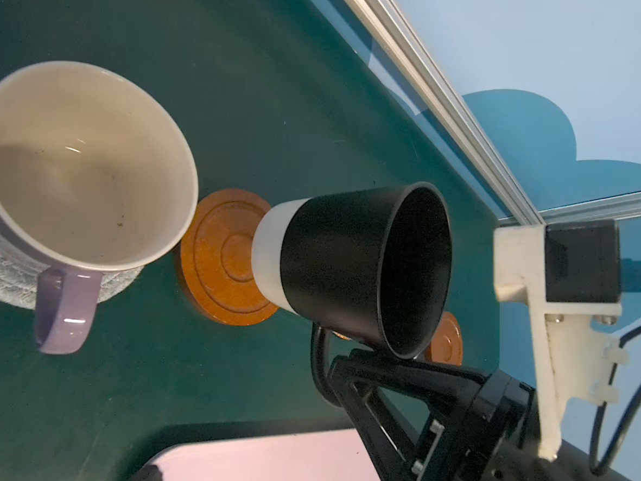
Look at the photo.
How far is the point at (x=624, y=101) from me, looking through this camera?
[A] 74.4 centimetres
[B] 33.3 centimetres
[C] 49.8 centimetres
C
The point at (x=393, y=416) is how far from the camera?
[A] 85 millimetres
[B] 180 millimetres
B
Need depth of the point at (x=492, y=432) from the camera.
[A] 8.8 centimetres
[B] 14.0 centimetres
B
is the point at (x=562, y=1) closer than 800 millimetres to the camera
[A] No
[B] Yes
B
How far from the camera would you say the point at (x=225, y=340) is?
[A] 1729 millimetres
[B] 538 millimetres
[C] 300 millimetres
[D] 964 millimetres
C
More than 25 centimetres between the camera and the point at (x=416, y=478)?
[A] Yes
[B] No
B
